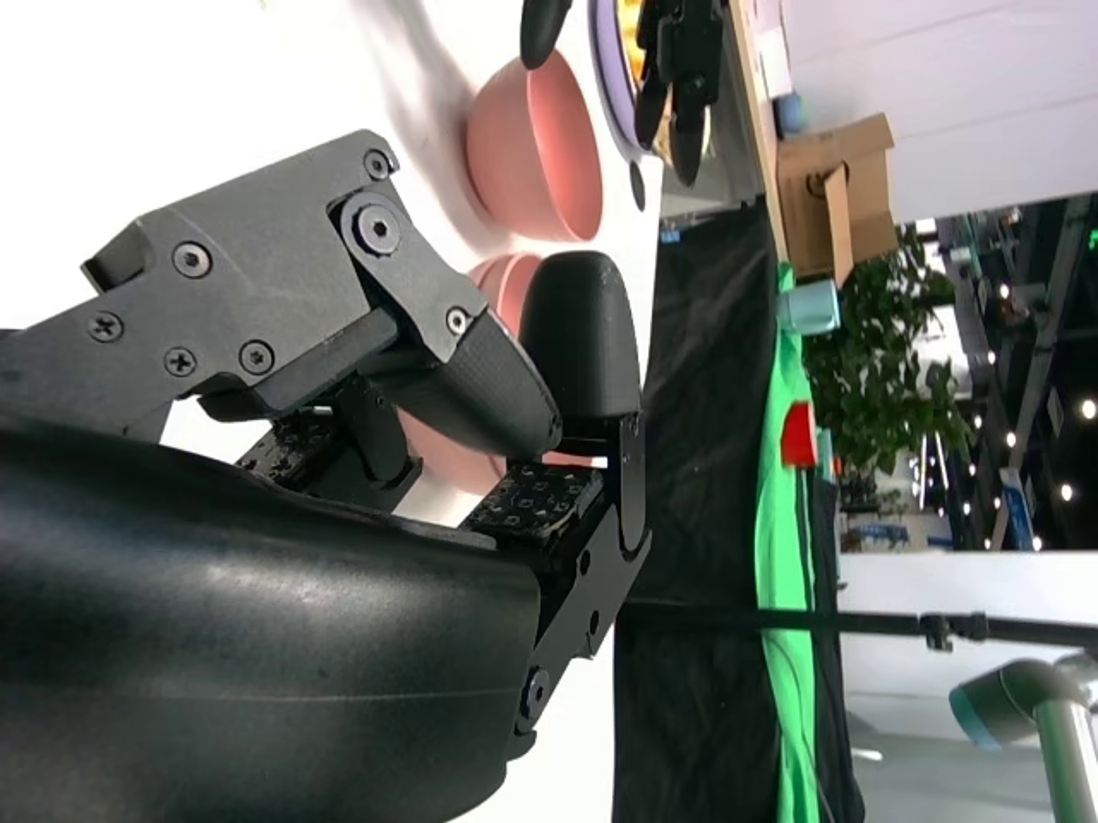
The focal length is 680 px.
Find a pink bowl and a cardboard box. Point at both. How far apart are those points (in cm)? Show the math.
Pink bowl: pixel (532, 150), depth ≈ 35.8 cm
Cardboard box: pixel (832, 172), depth ≈ 167.7 cm
Difference across the image ≈ 84.9 cm
Depth difference = 167.7 − 35.8 = 131.9 cm
Total distance = √(difference across the image² + depth difference²) = √(84.9² + 131.9²) = 156.9 cm
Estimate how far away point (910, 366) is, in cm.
325.3
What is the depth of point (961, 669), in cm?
164.4
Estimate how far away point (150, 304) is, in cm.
6.8
